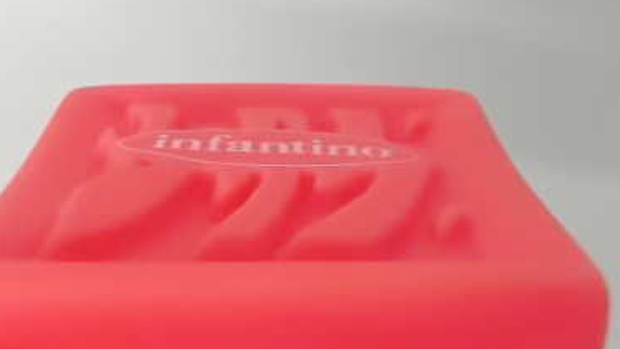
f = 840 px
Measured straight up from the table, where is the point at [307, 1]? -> about 0.0 centimetres
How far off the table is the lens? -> about 25.9 centimetres
